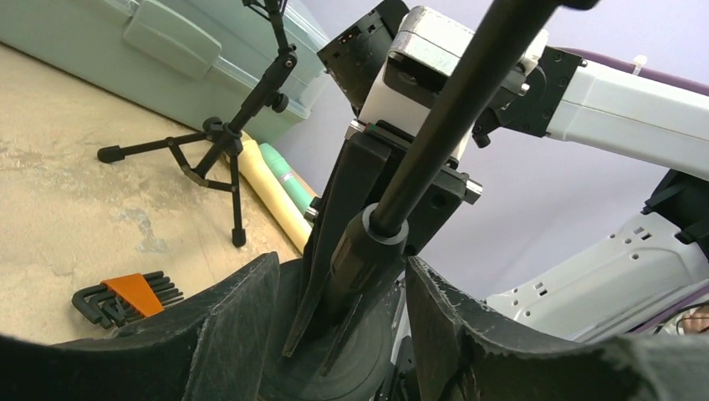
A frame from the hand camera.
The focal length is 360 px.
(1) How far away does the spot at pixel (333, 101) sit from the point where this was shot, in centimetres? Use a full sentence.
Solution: The spot at pixel (333, 101) appears at a camera distance of 68.0 cm.
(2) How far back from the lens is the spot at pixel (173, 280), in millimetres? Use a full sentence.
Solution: Seen from the camera, the spot at pixel (173, 280) lies at a depth of 330 mm.
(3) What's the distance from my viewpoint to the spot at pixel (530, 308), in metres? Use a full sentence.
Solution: The range from the camera to the spot at pixel (530, 308) is 0.369 m.
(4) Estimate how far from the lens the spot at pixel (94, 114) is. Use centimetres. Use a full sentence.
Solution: The z-distance from the camera to the spot at pixel (94, 114) is 39.8 cm.
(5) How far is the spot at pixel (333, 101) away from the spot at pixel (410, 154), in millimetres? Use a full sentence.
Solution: The direct distance between the spot at pixel (333, 101) and the spot at pixel (410, 154) works out to 605 mm.
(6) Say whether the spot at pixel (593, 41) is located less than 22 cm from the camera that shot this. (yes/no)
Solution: No
